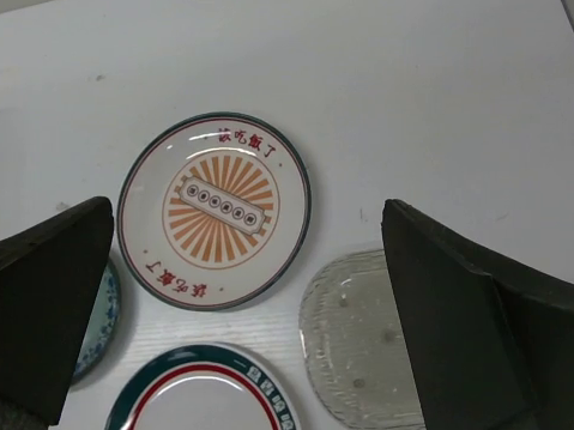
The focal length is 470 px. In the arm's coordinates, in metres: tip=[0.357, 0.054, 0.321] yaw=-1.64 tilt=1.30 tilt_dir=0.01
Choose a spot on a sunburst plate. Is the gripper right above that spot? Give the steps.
Sunburst plate: pixel (216, 212)
Going straight down, the gripper lands at: (344, 306)
Offset right in the picture ≈ -0.123 m
Offset up in the picture ≈ 0.093 m
Picture right, in the arm's axes = (cos(yaw), sin(yaw)) = (cos(-1.64), sin(-1.64)) = (-0.069, -0.998)
Picture up, in the arm's axes = (-sin(yaw), cos(yaw)) = (0.998, -0.069)
Move = offset right × picture right + offset up × picture up = -0.123 × (-0.069, -0.998) + 0.093 × (0.998, -0.069) = (0.101, 0.116) m
Target = tip + move = (0.357, 0.054) + (0.101, 0.116) = (0.458, 0.170) m
Distance to move = √(0.101² + 0.116²) = 0.154 m
Lined up (within 0.02 m)? 0.154 ≥ 0.02, so no
